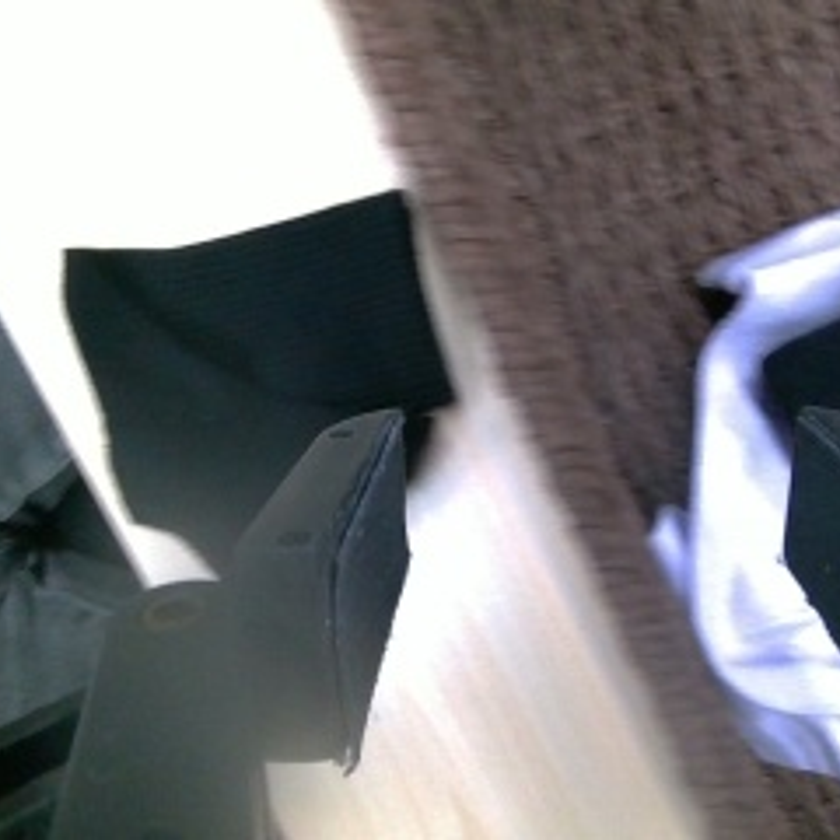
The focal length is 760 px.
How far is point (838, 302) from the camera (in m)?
0.20
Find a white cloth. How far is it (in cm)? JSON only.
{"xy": [803, 278], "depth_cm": 19.4}
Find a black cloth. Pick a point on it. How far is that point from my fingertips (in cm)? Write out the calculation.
Where the fingertips would meet: at (590, 463), depth ≈ 11.2 cm
Black cloth: at (257, 334), depth ≈ 25.0 cm
Forward = object depth - fingertip depth = 25.0 - 11.2 = 13.8 cm
Right of the fingertips ≈ -9.9 cm
Down from the fingertips ≈ -3.4 cm
Straight-line distance = √(forward² + right² + down²) = √(13.8² + (-9.9)² + (-3.4)²) = 17.3 cm
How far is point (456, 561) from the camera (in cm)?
26.4
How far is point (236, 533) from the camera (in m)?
0.25
